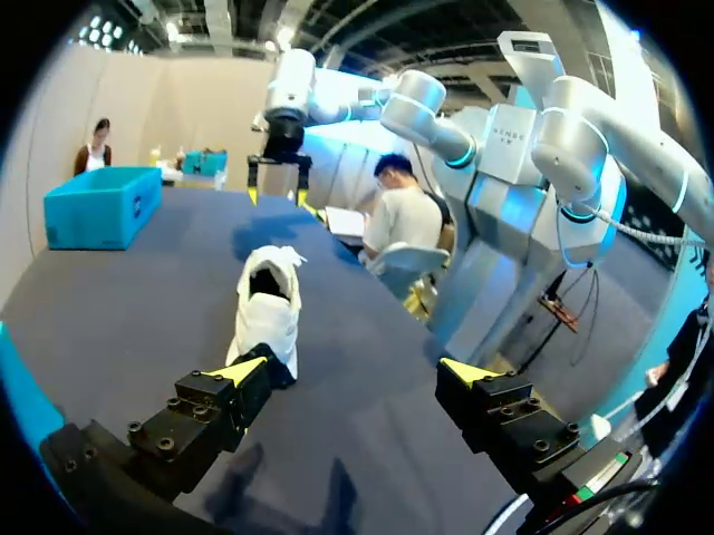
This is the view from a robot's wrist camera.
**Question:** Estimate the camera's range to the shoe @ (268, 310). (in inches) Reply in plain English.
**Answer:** The camera sees the shoe @ (268, 310) at a depth of 8.5 in.

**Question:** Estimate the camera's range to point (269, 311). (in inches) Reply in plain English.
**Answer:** The camera sees point (269, 311) at a depth of 8.5 in.

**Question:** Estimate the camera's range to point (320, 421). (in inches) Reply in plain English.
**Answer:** The camera sees point (320, 421) at a depth of 9.2 in.

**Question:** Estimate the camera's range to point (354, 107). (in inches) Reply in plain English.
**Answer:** The camera sees point (354, 107) at a depth of 26.7 in.

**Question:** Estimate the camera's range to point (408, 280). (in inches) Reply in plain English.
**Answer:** The camera sees point (408, 280) at a depth of 50.4 in.

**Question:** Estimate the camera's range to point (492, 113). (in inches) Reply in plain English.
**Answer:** The camera sees point (492, 113) at a depth of 17.4 in.

